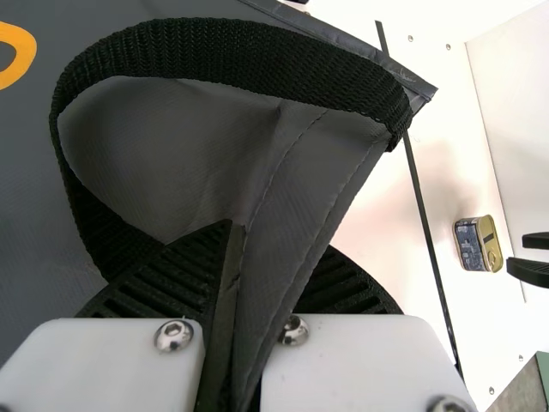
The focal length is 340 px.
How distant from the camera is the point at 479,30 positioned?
70.6cm

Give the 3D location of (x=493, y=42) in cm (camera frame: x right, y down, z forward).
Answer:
(46.7, -33.8, 70.7)

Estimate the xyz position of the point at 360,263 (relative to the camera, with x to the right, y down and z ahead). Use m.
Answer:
(0.119, 0.088, 0.465)

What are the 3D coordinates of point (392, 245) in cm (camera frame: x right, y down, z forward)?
(17.8, 6.8, 50.5)

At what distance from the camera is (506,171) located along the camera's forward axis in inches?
28.08

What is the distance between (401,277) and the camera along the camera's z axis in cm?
50.5

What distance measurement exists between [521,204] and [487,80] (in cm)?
27.8

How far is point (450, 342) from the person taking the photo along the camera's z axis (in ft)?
1.802

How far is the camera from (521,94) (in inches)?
26.55

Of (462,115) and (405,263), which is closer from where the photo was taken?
(405,263)

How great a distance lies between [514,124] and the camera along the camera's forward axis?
690 mm

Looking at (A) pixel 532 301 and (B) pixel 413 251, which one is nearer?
(B) pixel 413 251

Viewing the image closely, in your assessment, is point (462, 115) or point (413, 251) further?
point (462, 115)

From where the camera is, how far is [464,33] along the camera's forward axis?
2.307 feet

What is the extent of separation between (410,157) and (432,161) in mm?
64

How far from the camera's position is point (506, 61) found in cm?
69.1

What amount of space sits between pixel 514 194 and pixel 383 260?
0.430m

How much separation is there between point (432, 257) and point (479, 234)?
0.315ft

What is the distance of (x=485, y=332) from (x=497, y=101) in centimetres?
47.4

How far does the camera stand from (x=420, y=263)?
1.756 ft

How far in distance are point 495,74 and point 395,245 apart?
487mm
